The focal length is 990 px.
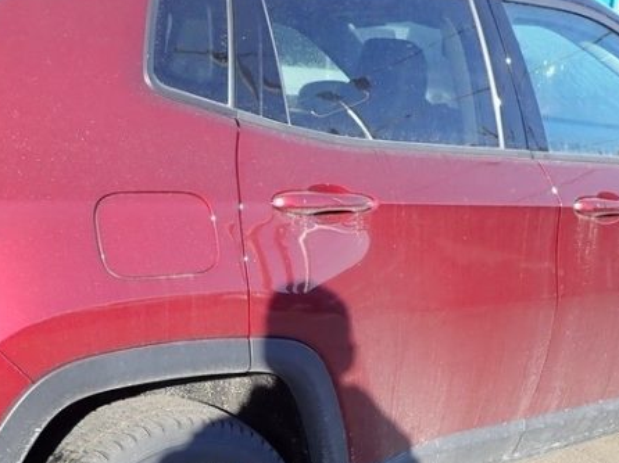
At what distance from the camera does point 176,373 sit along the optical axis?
2267 millimetres

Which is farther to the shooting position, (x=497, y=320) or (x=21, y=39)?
(x=497, y=320)

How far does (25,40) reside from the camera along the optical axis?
2.14 metres

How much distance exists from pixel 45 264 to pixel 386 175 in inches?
40.1

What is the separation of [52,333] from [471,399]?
1428mm

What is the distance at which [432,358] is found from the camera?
282cm

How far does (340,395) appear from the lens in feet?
8.55

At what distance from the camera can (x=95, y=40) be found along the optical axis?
2.24m

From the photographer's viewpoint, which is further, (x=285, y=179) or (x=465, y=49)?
(x=465, y=49)

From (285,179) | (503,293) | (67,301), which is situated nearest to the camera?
(67,301)

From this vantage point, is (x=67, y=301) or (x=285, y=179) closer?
(x=67, y=301)

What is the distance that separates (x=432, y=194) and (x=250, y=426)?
0.80 meters

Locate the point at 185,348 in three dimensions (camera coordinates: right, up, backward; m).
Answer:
(-0.29, -0.27, -2.26)

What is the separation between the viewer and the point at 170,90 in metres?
2.34

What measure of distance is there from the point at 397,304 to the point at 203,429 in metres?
0.66

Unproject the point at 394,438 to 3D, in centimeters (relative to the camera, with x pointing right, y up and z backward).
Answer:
(24, -59, -281)

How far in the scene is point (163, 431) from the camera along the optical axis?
7.37 feet

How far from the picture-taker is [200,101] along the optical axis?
93.6 inches

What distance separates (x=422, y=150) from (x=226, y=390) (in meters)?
0.89

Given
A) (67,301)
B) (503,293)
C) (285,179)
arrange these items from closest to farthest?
(67,301), (285,179), (503,293)

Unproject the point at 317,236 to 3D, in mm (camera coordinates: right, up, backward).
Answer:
(17, -14, -2486)

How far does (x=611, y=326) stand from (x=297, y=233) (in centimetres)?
141

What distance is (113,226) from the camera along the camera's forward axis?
2136 mm
